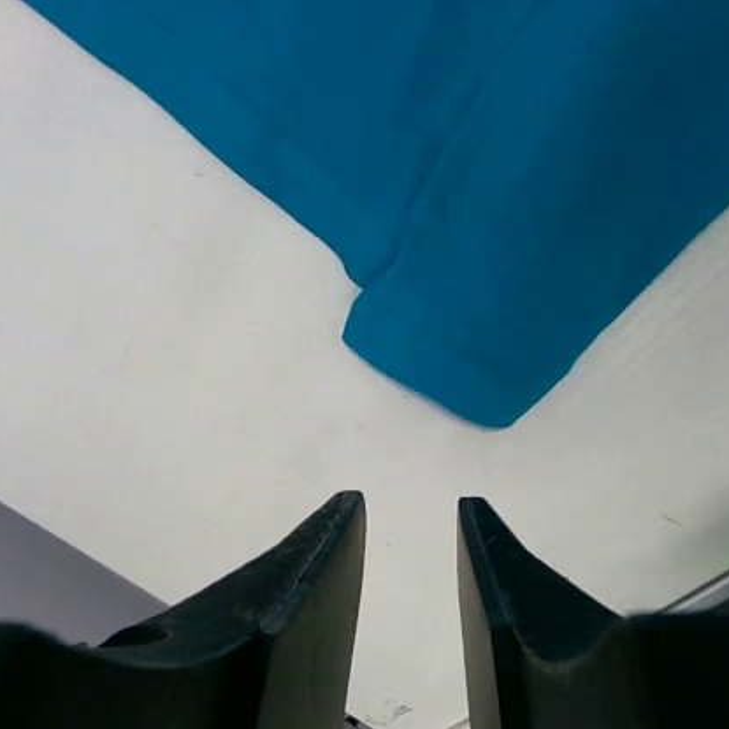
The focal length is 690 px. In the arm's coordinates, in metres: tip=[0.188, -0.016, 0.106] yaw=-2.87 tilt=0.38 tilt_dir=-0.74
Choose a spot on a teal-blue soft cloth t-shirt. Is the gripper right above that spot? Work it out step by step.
Teal-blue soft cloth t-shirt: pixel (461, 332)
Spot straight below the gripper: (478, 338)
Error right in the picture: about -0.006 m
Error up in the picture: about 0.002 m
Picture right, in the arm's axes = (cos(yaw), sin(yaw)) = (cos(-2.87), sin(-2.87)) = (-0.963, -0.268)
Picture up, in the arm's axes = (-sin(yaw), cos(yaw)) = (0.268, -0.963)
Move = error right * picture right + error up * picture up = -0.006 * (-0.963, -0.268) + 0.002 * (0.268, -0.963) = (0.006, 0.000) m
Target = tip + move = (0.188, -0.016) + (0.006, 0.000) = (0.194, -0.016) m
Distance to move = sqrt(0.006^2 + 0.000^2) = 0.006 m
Lined up (within 0.02 m)? 0.006 < 0.02, so yes
